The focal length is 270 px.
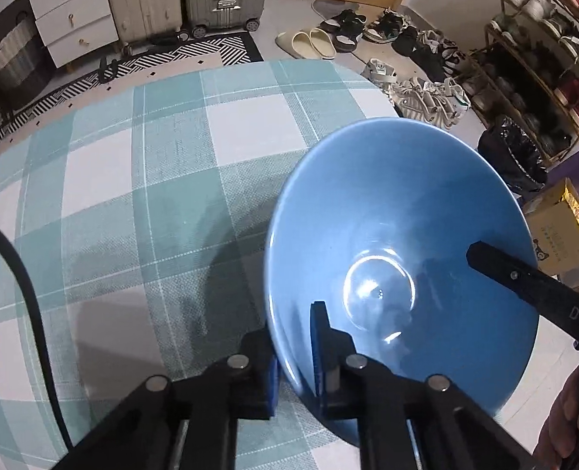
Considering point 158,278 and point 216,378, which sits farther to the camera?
point 158,278

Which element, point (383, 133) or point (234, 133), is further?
point (234, 133)

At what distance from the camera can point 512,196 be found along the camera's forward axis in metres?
0.13

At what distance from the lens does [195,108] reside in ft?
0.73

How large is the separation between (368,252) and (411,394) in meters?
0.12

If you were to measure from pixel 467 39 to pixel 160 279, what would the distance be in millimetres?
1895

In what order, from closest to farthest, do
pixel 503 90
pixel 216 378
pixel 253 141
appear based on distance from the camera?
pixel 216 378 → pixel 253 141 → pixel 503 90

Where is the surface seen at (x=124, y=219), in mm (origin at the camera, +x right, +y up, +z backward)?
(-129, 12, -180)

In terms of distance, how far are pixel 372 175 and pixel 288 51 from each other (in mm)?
1070

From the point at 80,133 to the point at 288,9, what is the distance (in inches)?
58.79

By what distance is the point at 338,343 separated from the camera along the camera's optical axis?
88mm

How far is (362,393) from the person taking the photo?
0.211 ft

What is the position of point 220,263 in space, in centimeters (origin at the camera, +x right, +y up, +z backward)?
(-4.7, -2.0, -18.0)

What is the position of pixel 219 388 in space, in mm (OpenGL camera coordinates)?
(-20, -43, -65)

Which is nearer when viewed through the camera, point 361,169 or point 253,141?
point 361,169

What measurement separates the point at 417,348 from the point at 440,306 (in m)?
0.04

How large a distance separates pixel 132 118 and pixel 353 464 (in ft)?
1.16

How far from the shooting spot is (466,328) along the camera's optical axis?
0.15 metres

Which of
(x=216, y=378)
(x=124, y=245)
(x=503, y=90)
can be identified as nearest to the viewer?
(x=216, y=378)

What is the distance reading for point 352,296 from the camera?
0.574 feet

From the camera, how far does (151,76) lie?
805 mm

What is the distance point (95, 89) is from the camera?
0.76 metres

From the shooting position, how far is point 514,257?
0.13 metres
